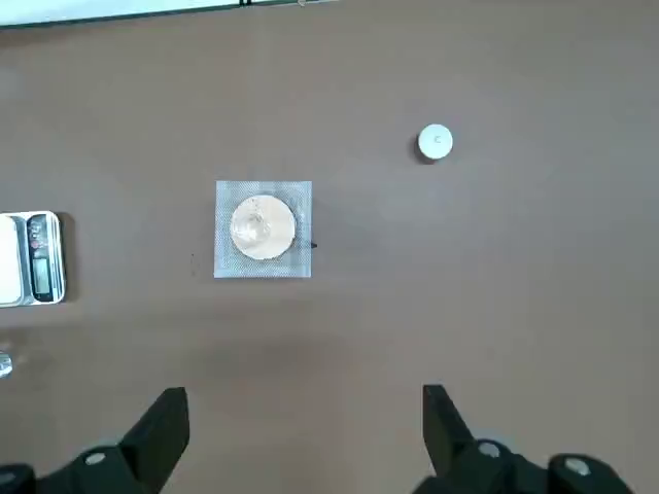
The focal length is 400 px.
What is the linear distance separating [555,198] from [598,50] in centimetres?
24.0

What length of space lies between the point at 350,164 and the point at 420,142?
113 millimetres

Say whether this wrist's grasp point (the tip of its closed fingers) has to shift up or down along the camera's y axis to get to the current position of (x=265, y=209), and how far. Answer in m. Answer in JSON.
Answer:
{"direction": "up", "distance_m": 0.105}

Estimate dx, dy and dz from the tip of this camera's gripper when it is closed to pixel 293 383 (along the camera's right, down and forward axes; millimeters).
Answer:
(-51, 165, 492)

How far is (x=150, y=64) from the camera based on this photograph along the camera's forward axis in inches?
25.19

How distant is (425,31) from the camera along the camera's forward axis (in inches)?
24.79

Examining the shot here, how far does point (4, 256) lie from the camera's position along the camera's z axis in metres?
0.615

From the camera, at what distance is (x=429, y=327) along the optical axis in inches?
25.23

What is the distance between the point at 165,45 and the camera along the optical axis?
63.9cm

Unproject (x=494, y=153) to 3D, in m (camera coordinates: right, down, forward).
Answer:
(0.261, -0.151, 0.632)

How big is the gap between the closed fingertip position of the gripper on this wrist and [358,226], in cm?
49.5

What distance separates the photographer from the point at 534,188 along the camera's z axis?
2.074ft

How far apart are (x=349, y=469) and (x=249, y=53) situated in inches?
27.41

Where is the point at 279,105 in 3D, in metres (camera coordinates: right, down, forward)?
(-0.082, -0.230, 0.638)

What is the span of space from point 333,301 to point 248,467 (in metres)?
0.310

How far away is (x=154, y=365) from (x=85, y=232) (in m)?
0.247

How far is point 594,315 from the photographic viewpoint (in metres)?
0.635

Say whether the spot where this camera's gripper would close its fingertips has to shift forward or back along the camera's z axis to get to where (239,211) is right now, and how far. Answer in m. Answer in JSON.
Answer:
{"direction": "forward", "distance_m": 0.356}

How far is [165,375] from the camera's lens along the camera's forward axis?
65.1 cm

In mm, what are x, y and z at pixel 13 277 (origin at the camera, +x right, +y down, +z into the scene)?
(-493, 45, 615)

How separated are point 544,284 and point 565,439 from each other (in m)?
0.256

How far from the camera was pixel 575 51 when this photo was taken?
62.5cm
